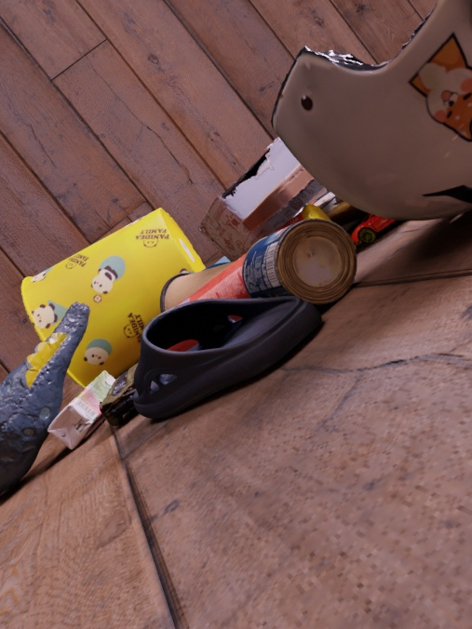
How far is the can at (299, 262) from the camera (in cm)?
76.9
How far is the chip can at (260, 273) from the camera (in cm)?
89.5
